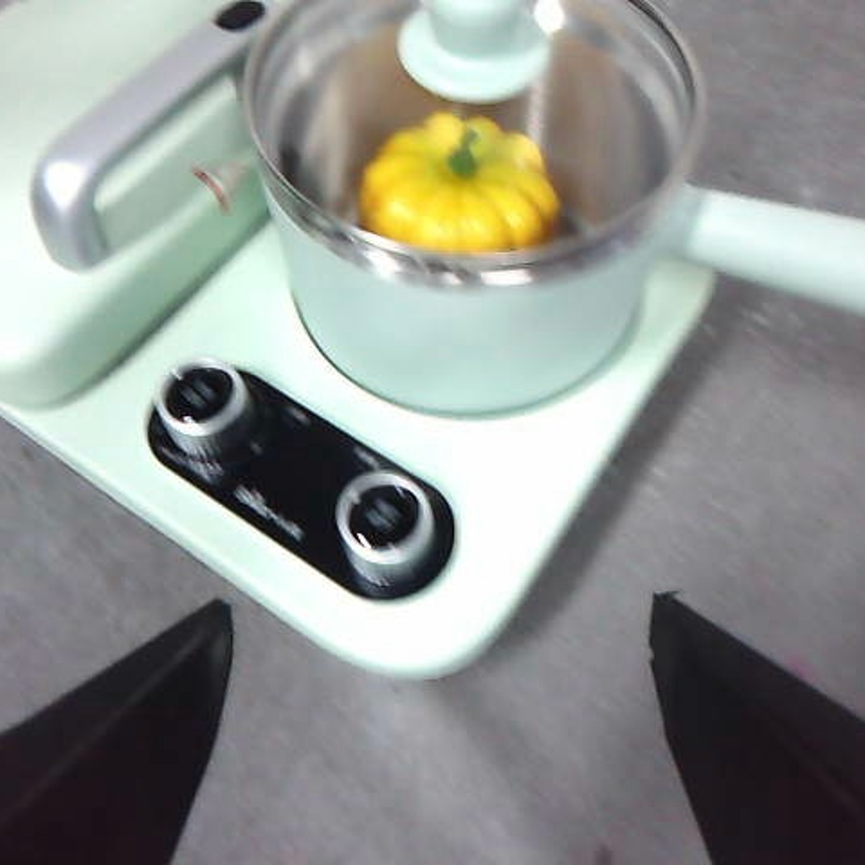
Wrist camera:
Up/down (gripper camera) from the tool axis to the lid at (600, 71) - up
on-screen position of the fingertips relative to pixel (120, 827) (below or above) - above
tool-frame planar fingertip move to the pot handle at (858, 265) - right by 14 centimetres and up by 2 centimetres
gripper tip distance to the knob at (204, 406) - 20 centimetres
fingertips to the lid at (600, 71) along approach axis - 23 centimetres
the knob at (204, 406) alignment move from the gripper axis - left by 9 centimetres and down by 3 centimetres
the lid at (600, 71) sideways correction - right by 6 centimetres
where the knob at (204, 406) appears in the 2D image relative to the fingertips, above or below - above
